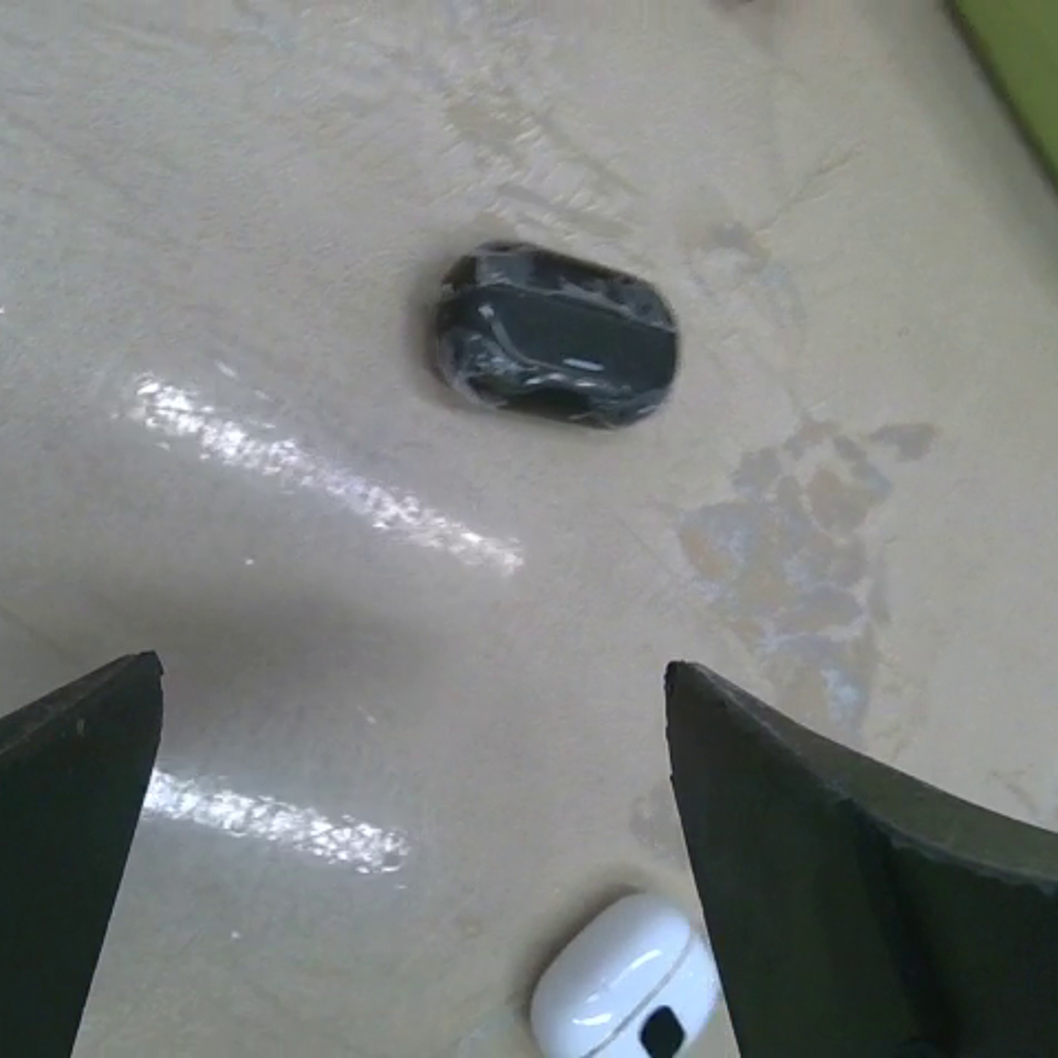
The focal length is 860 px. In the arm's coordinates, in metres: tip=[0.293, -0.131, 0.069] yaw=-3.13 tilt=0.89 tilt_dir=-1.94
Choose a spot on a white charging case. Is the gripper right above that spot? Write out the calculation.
White charging case: at (631, 990)
Going straight down, the gripper lands at: (311, 630)
Error right in the picture ≈ 0.080 m
Error up in the picture ≈ -0.097 m
Picture right, in the arm's axes = (cos(yaw), sin(yaw)) = (cos(-3.13), sin(-3.13)) = (-1.000, -0.012)
Picture up, in the arm's axes = (-sin(yaw), cos(yaw)) = (0.012, -1.000)
Move = error right × picture right + error up × picture up = 0.080 × (-1.000, -0.012) + (-0.097) × (0.012, -1.000) = (-0.081, 0.096) m
Goal = tip + move = (0.293, -0.131) + (-0.081, 0.096) = (0.212, -0.035) m
Length of the move = √((-0.081)² + 0.096²) = 0.126 m
Lined up (within 0.02 m)? 0.126 ≥ 0.02, so no
